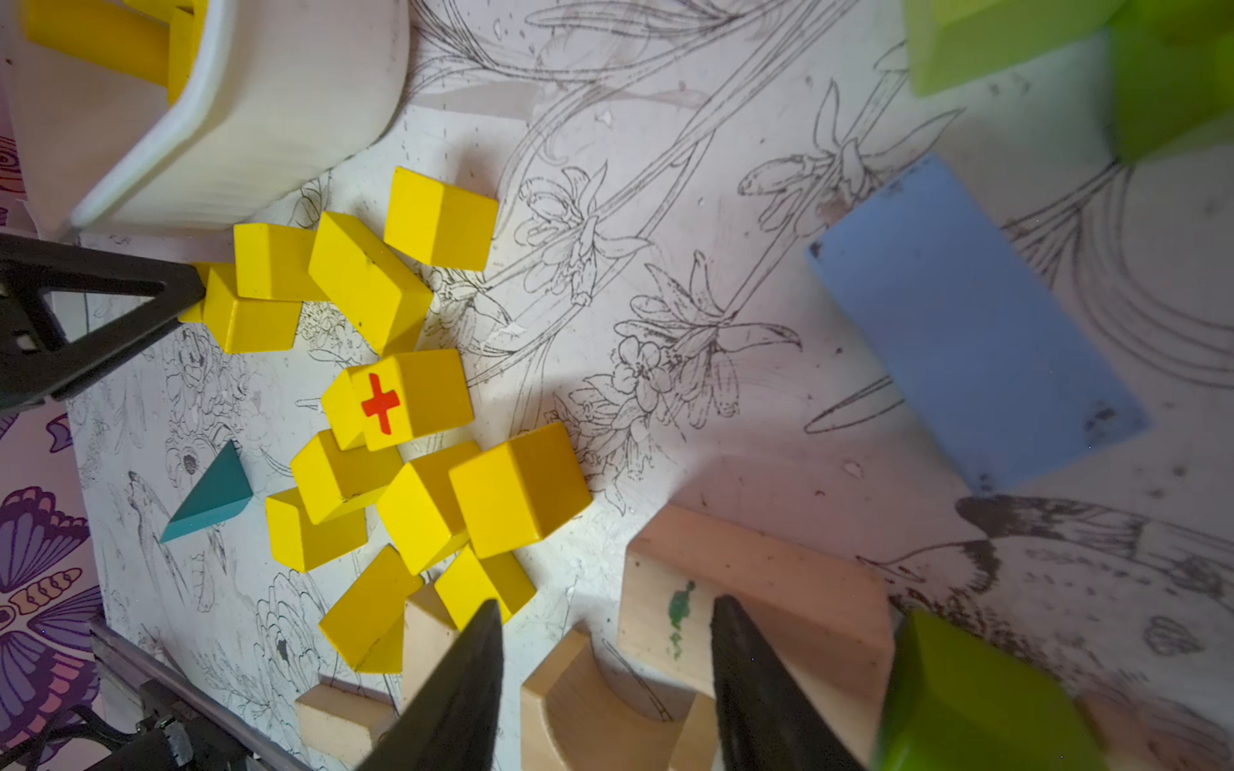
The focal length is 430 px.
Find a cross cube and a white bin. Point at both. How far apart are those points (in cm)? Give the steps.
Cross cube: pixel (401, 401), depth ≈ 15.1 cm
White bin: pixel (280, 119), depth ≈ 14.9 cm
Difference in the image plane ≈ 9.9 cm
Depth difference = 15.1 − 14.9 = 0.2 cm
Straight-line distance = √(difference in the image plane² + depth difference²) = √(9.9² + 0.2²) = 9.9 cm
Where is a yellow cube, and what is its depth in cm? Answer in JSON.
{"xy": [250, 324], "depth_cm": 21.5}
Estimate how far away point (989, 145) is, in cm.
9.3
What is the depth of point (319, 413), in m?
0.23
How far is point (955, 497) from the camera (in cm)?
10.2
